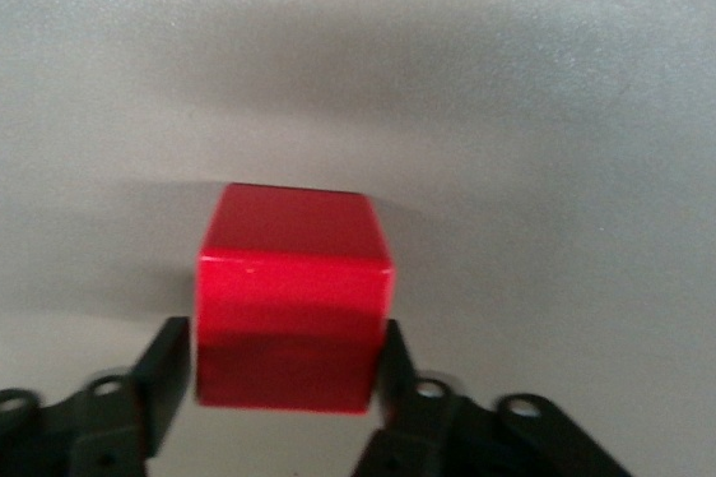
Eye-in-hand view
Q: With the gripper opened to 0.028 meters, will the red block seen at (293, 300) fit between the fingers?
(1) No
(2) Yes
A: 1
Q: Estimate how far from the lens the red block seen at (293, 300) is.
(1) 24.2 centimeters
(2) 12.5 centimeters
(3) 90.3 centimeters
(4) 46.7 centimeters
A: 2
